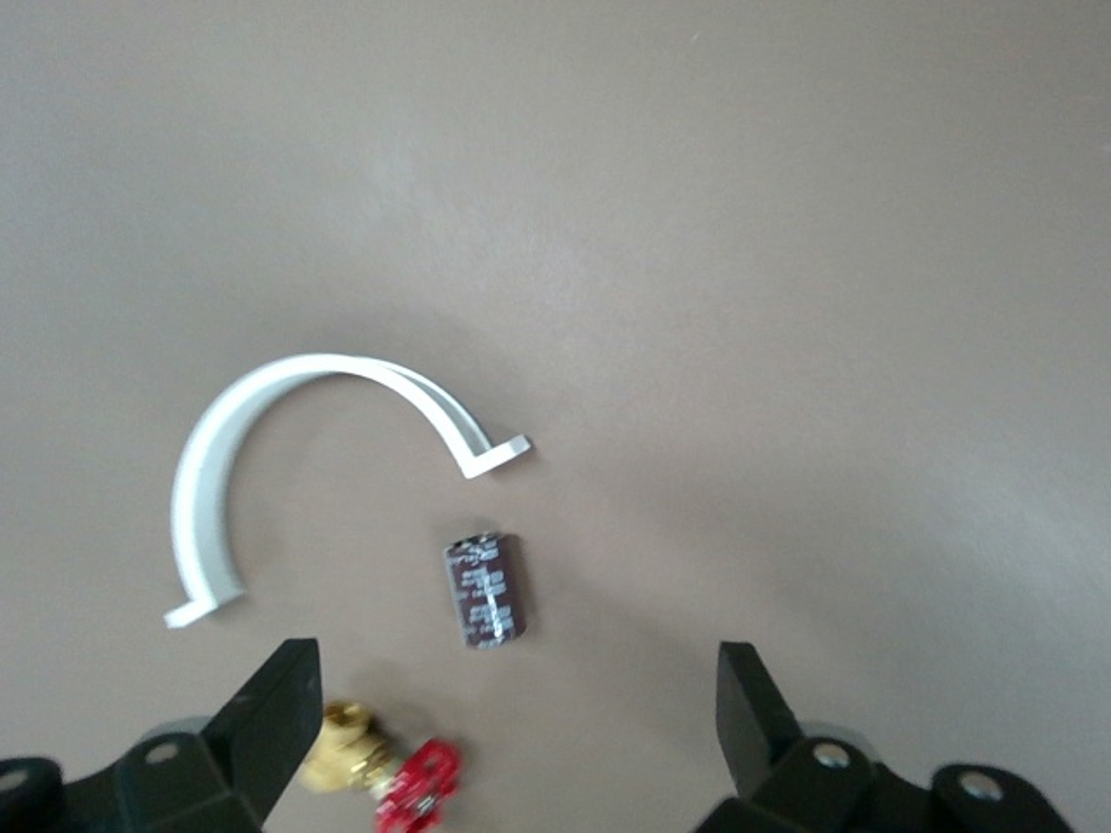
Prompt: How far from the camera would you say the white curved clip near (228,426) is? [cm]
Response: About 33.3 centimetres from the camera.

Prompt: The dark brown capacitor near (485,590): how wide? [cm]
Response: About 2.7 centimetres across.

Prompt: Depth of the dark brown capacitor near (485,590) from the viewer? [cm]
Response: Looks like 30.1 centimetres.

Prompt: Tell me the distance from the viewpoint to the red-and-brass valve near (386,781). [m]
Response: Around 0.321 metres.

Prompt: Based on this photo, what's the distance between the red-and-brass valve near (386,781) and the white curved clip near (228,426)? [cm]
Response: ~19.0 centimetres

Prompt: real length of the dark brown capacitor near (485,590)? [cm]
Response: Roughly 4.9 centimetres.

